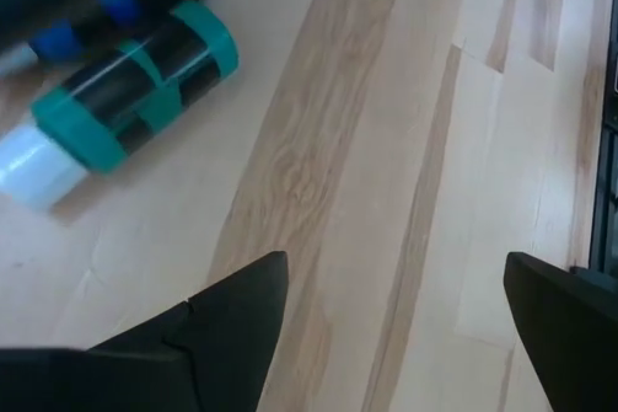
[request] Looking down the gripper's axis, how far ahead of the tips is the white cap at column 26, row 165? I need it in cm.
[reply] 3.3 centimeters.
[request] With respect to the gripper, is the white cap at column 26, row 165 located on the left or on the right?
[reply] Left.
